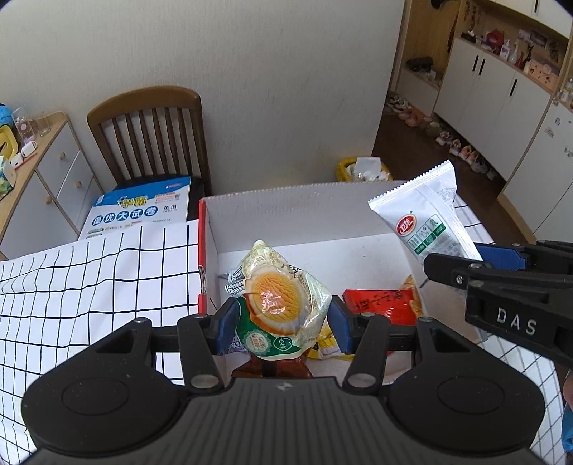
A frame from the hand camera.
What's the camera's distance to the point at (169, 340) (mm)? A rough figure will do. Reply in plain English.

The point at (169, 340) lies at roughly 89 mm from the camera.

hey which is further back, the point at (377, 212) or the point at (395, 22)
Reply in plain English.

From the camera's viewpoint, the farther of the point at (377, 212) and the point at (395, 22) is the point at (395, 22).

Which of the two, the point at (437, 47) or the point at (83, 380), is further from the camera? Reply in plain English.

In this photo, of the point at (437, 47) and the point at (83, 380), the more distant one is the point at (437, 47).

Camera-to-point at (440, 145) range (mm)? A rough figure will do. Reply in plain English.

From where the picture was taken, the point at (440, 145) is about 1959 mm away.

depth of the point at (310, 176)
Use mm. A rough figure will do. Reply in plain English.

From where the picture was taken, the point at (310, 176) is about 1282 mm away.

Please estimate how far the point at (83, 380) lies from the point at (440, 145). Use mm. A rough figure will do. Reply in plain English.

The vector from the point at (83, 380) to the point at (440, 145) has a length of 2536 mm.

